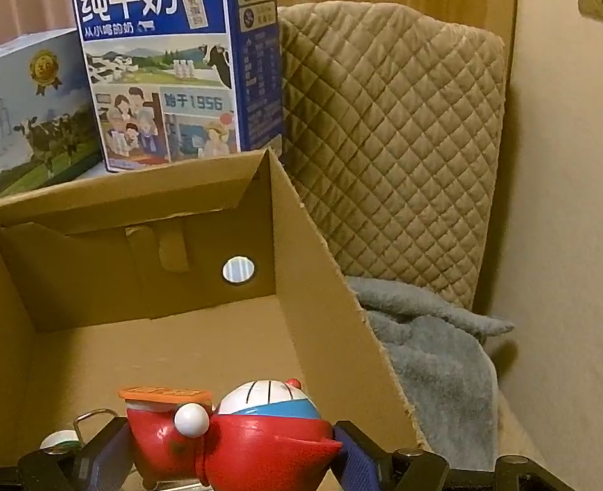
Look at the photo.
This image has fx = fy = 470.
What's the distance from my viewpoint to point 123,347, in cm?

Measured from the camera, point 123,347 is 34.4 cm away.

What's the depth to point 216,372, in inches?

Seen from the camera, point 216,372 lies at a depth of 12.9 in.

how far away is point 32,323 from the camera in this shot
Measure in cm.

From the lens, point 32,323 is about 34.3 cm away.

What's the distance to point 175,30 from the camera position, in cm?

Point 175,30 sits 45.1 cm from the camera.

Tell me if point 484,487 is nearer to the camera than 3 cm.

No.

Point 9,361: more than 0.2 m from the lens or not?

Yes.

